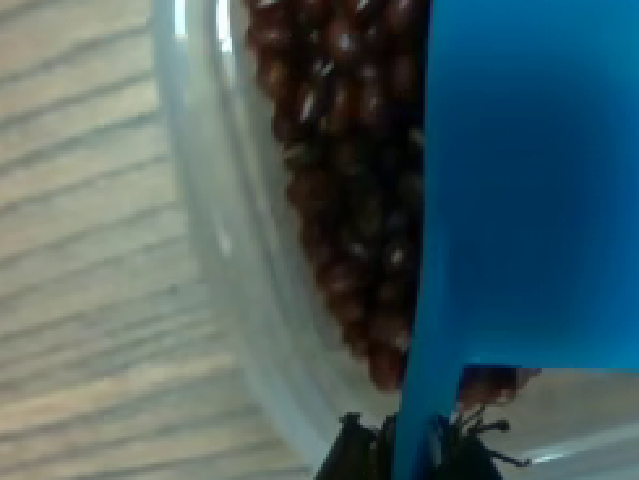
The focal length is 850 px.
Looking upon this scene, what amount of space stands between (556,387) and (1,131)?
0.13 metres

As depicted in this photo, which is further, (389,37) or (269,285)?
(269,285)

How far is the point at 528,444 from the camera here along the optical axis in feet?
0.64

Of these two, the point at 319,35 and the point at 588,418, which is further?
the point at 588,418

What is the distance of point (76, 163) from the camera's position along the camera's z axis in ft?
0.61

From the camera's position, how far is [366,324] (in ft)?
0.51

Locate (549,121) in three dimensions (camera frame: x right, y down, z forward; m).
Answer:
(0.029, -0.015, 0.105)

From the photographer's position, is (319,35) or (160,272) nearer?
(319,35)

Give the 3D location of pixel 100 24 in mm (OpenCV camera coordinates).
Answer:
(-45, -45, 181)

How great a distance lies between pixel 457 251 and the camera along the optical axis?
11.3cm

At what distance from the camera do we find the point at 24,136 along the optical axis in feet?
0.61

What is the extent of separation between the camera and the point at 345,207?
0.15 metres

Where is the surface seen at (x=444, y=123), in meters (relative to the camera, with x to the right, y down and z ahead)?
(0.017, -0.015, 0.109)

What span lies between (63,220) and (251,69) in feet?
0.17

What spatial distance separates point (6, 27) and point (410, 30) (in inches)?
3.57

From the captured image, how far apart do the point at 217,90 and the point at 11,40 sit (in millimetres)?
43

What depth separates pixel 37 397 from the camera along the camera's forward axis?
0.646 ft

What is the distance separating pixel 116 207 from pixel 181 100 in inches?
1.06

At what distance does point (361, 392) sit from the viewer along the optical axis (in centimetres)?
19.3

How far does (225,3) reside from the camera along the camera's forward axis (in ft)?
0.58

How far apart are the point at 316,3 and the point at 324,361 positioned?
0.08 metres
